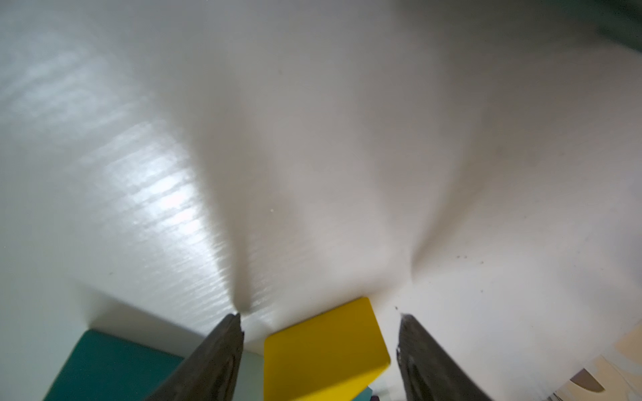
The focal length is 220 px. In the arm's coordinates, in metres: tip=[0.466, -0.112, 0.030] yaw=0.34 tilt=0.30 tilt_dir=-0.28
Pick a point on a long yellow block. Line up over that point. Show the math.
Long yellow block: at (326, 357)
Spot straight below the gripper: (313, 297)
Gap right in the picture: about 0.001 m
Gap up in the picture: about -0.010 m
Picture right, in the arm's axes = (cos(yaw), sin(yaw)) = (cos(0.34), sin(0.34)) = (0.943, 0.333)
Picture up, in the arm's axes = (-sin(yaw), cos(yaw)) = (-0.333, 0.943)
Move = gap right * picture right + gap up * picture up = 0.001 * (0.943, 0.333) + (-0.010) * (-0.333, 0.943) = (0.004, -0.009) m
Target = tip + move = (0.466, -0.112) + (0.004, -0.009) = (0.470, -0.121) m
Distance to move = sqrt(0.004^2 + (-0.009)^2) = 0.010 m
Lined up to begin with (within 0.02 m)? 0.010 < 0.02, so yes
